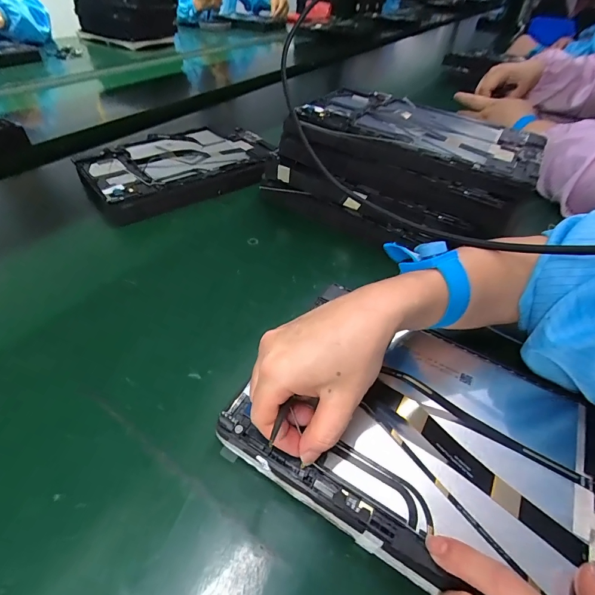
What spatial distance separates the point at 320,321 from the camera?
190mm

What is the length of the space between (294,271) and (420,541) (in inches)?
9.42

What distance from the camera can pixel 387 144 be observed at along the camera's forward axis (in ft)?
1.104

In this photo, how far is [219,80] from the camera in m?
1.232

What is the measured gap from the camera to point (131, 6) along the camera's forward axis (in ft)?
2.856

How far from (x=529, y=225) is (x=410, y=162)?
0.817ft

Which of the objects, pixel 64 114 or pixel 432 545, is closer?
pixel 432 545

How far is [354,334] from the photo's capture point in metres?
0.181

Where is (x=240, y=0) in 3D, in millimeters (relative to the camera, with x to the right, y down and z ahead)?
(-224, -1163, 1398)

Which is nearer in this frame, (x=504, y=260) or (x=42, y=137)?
(x=504, y=260)

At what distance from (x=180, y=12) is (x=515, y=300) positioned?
1.398 m

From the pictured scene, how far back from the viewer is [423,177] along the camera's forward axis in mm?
331

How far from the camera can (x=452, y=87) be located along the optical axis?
86.4 centimetres

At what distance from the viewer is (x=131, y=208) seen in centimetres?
39.8

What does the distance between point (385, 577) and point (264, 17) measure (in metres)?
1.655

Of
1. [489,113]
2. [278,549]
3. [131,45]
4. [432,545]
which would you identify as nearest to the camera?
[432,545]

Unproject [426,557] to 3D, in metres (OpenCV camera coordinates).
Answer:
(0.063, 0.127, 0.175)

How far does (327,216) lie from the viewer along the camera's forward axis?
40.5cm

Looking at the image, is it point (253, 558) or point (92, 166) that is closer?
point (253, 558)

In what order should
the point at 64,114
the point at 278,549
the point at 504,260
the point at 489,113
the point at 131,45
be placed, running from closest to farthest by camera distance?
the point at 278,549, the point at 504,260, the point at 489,113, the point at 131,45, the point at 64,114

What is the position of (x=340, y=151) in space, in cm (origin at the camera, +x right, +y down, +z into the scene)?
(4.3, -14.6, 35.7)

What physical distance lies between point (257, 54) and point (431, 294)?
1451 millimetres

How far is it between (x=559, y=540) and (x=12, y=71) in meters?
1.147
